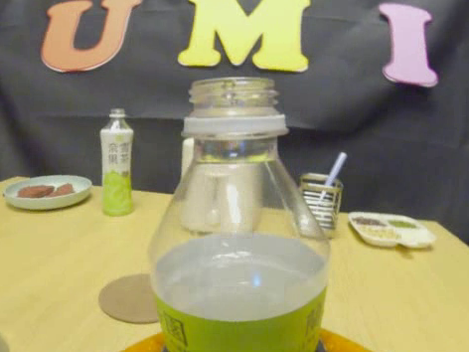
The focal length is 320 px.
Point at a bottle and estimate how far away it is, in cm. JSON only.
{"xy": [238, 252], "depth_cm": 9.1}
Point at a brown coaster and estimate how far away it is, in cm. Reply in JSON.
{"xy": [128, 301], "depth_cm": 29.6}
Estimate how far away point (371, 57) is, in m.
0.676
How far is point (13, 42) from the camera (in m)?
0.687
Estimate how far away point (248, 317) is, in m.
0.088
